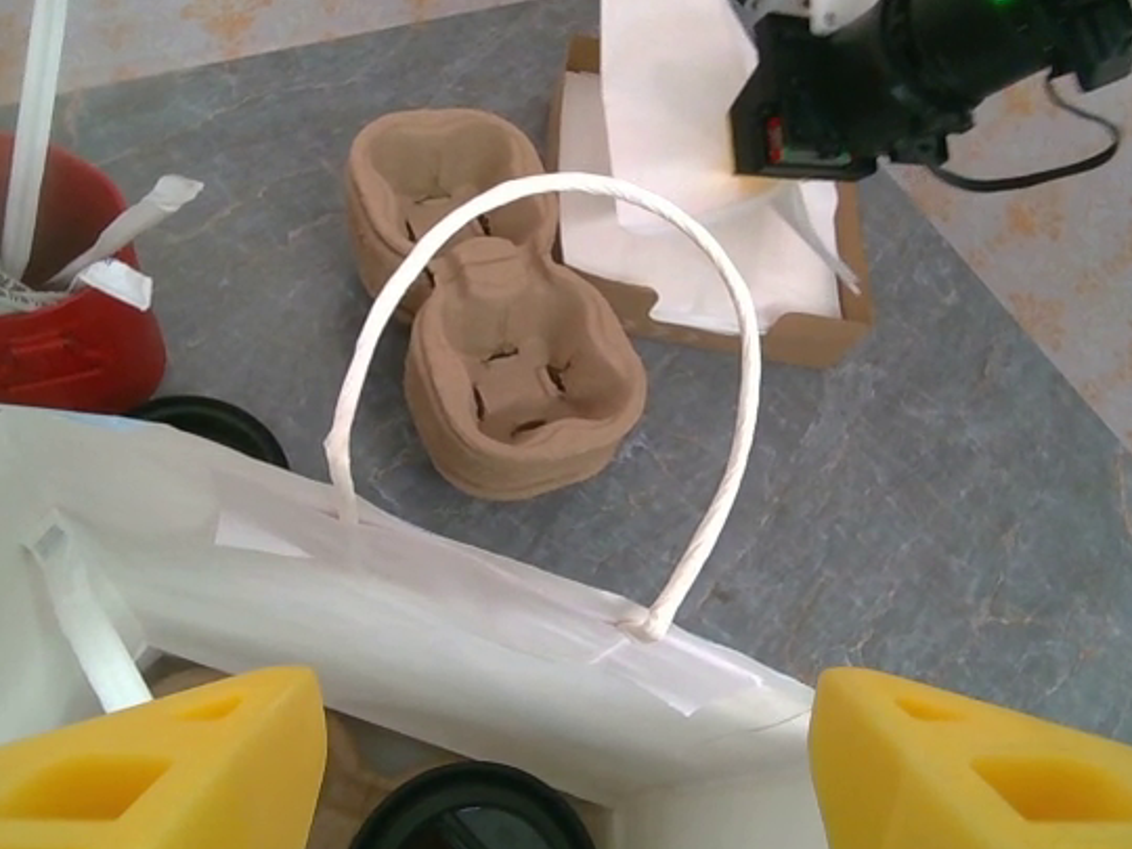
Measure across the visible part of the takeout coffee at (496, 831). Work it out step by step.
True span: about 7.5 cm
Opposite edges: (357, 831), (585, 831)
Apparent span = 585 - 357 = 228 px
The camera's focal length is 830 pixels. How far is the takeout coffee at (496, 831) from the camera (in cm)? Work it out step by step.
Depth = focal length * true span / apparent span = 830 * 7.5 / 228 = 27.3 cm
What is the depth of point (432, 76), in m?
0.604
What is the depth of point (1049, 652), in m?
0.508
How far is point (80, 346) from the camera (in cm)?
35.3
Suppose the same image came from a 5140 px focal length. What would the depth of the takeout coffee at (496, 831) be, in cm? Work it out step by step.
Depth = focal length * true span / apparent span = 5140 * 7.5 / 228 = 169.1 cm
